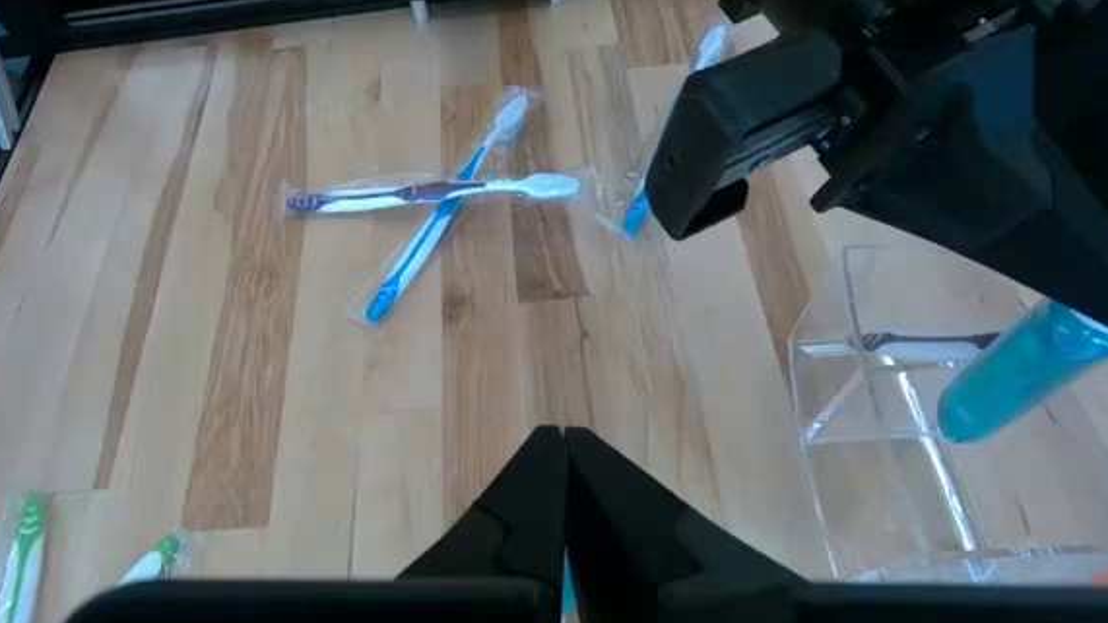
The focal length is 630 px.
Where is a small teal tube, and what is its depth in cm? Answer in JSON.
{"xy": [1056, 342], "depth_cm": 17.1}
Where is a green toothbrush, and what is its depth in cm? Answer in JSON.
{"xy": [22, 575], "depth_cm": 30.1}
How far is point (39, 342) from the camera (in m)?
0.373
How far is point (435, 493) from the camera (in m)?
0.307
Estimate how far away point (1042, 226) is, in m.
0.149
